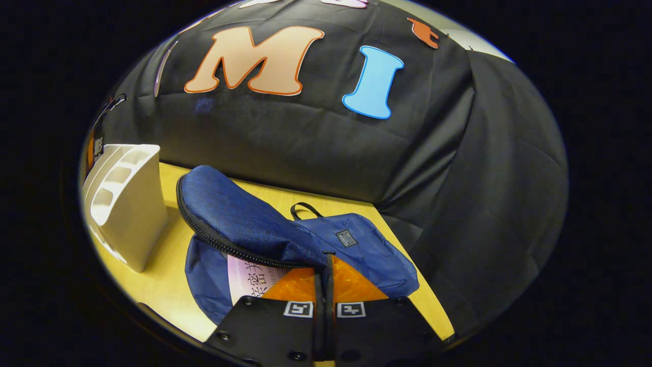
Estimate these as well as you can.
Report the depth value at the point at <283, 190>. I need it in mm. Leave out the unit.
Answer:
531
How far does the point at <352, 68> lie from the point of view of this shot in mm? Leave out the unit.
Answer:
349
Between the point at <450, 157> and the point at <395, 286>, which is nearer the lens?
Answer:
point at <395, 286>
